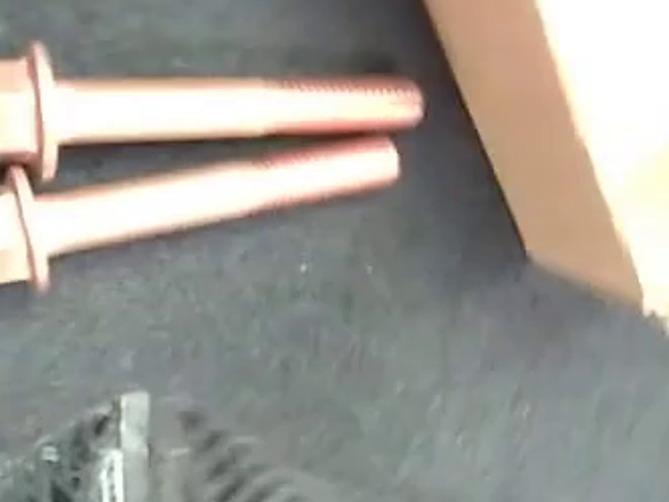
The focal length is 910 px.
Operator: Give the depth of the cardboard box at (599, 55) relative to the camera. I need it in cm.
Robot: About 16.7 centimetres from the camera.
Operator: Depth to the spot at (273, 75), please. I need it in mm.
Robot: The camera is 146 millimetres from the spot at (273, 75).
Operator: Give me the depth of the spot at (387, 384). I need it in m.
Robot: Estimated at 0.165 metres.
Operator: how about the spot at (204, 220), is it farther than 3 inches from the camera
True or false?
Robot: true
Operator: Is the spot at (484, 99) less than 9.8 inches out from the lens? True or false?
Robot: true
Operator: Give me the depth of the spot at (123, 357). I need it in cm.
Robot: I'd estimate 15.0 centimetres.
